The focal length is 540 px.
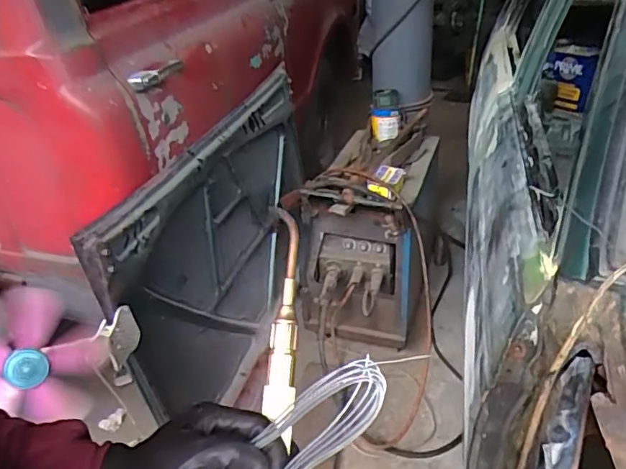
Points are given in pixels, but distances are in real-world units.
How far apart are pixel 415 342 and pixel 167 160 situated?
3.576 feet

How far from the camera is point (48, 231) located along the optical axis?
4.705 feet

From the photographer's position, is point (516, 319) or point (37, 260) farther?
point (37, 260)

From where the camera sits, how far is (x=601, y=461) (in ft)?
3.449

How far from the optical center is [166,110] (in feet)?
4.463

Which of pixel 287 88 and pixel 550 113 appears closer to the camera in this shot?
pixel 287 88

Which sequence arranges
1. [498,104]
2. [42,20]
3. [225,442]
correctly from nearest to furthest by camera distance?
[225,442], [42,20], [498,104]

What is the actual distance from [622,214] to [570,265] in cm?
8.0

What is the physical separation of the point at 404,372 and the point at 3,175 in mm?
1362

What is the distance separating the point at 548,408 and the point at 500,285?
190mm

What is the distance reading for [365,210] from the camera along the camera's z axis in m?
1.616

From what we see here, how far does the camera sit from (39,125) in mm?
1212

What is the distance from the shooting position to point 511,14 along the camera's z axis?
2172mm

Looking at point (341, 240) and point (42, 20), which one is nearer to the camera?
point (42, 20)

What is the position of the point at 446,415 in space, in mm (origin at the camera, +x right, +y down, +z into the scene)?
(437, 591, 1753)

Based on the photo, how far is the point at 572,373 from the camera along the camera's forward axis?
0.592 meters

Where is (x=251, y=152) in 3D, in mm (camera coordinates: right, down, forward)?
(-202, -272, 1770)

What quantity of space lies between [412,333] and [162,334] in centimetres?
92.1

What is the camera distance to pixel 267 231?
189.8 centimetres

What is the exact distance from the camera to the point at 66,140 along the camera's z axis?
1.233 meters

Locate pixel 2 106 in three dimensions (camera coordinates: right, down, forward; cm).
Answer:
(-68.8, -28.3, 118.9)

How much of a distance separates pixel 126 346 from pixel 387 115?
3.879ft

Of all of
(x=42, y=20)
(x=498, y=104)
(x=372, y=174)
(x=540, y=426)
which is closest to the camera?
(x=540, y=426)
